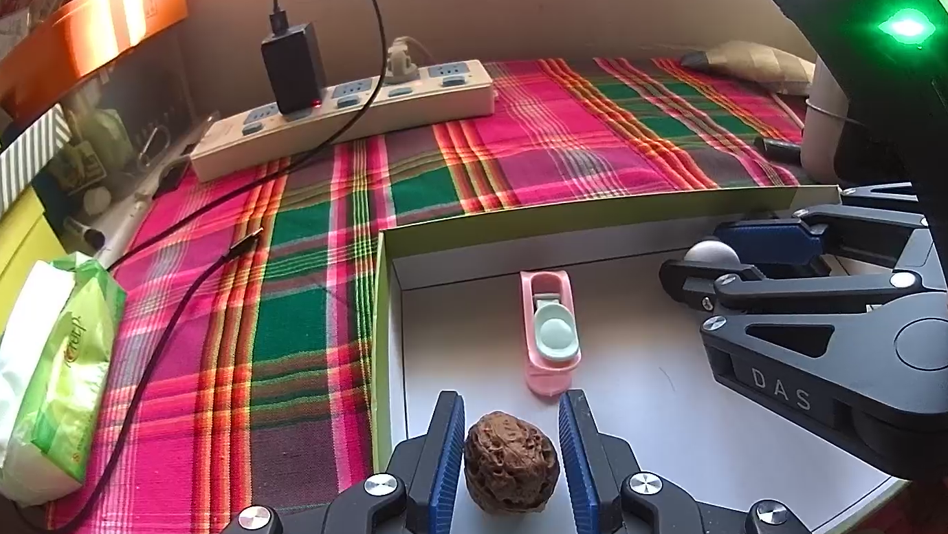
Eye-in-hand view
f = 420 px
> How far into the scene is the pink clip, counting from the camera?
About 5.2 inches
> The pink clip — how wide is it in reality?
About 0.7 inches
> Any idea how far the pink clip at column 553, row 350 is from the power strip at column 458, row 89?
About 9.1 inches
> What's the biggest dimension of the pink clip?
About 1.8 inches
